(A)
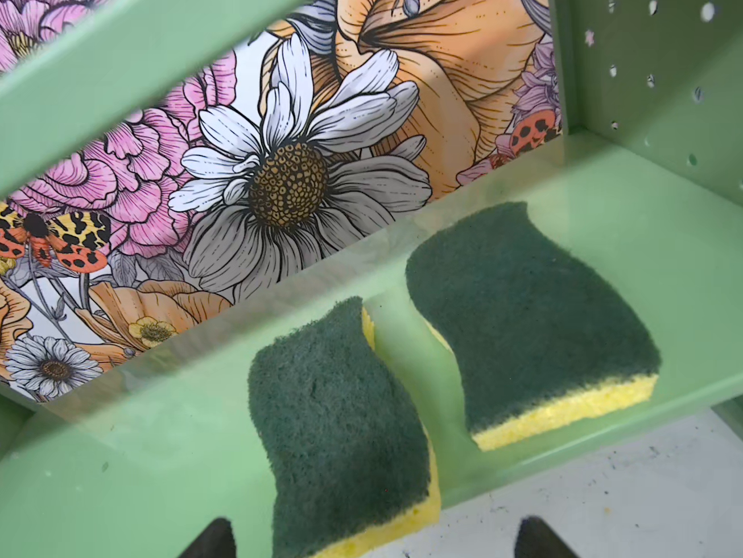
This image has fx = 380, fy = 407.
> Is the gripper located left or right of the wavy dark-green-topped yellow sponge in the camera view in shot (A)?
Left.
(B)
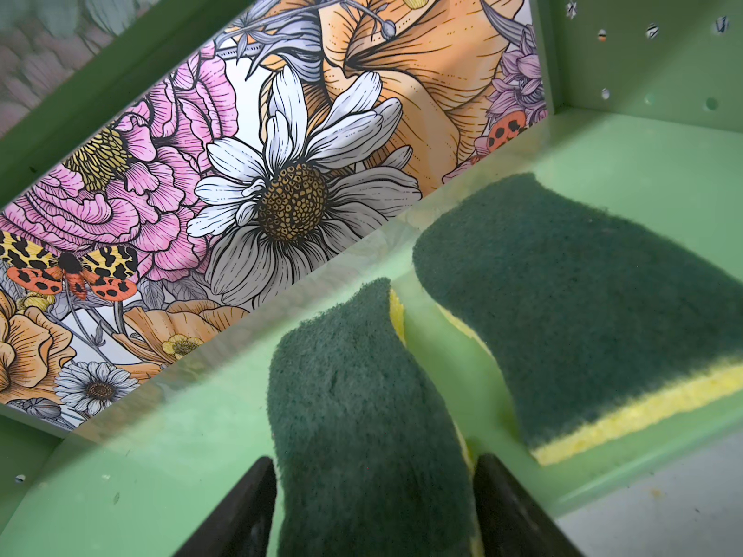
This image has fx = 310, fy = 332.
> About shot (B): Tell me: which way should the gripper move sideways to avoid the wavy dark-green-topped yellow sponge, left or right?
Left.
